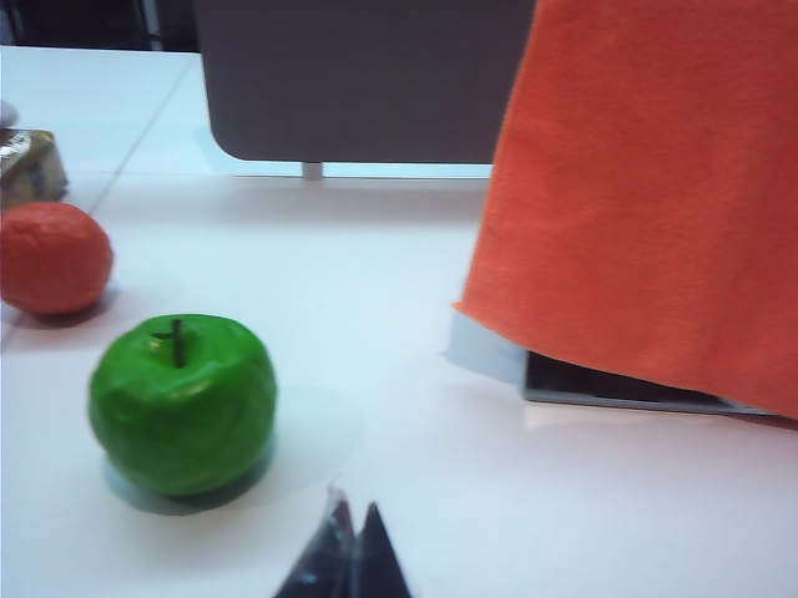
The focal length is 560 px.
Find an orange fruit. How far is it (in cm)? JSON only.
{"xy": [50, 257], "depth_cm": 33.8}
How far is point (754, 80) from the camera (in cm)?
29.2
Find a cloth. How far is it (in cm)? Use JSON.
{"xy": [648, 212], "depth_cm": 30.7}
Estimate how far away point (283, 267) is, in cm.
45.5
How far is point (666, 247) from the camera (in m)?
0.309
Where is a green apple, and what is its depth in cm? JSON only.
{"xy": [183, 401], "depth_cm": 22.4}
